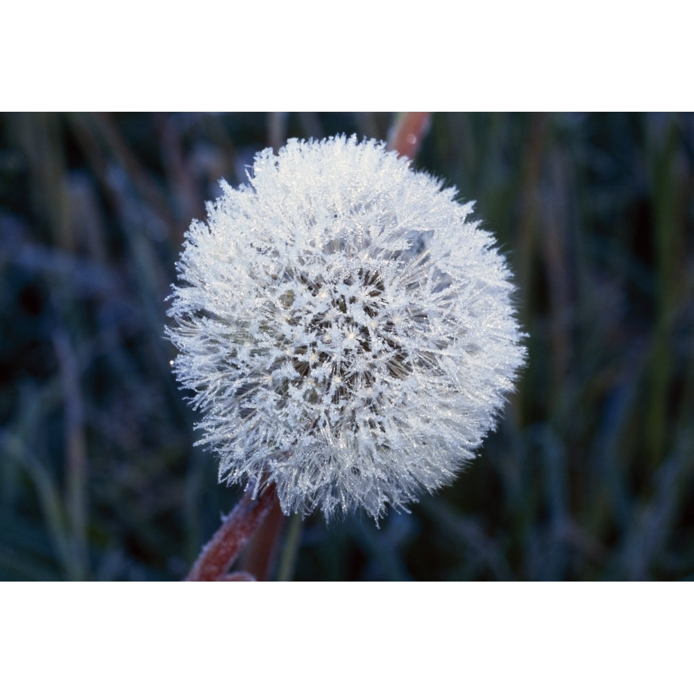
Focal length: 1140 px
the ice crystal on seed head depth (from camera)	13.2 centimeters.
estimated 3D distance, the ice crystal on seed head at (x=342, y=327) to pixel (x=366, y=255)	0.9 centimeters.
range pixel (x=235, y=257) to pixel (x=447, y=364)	2.7 centimeters.
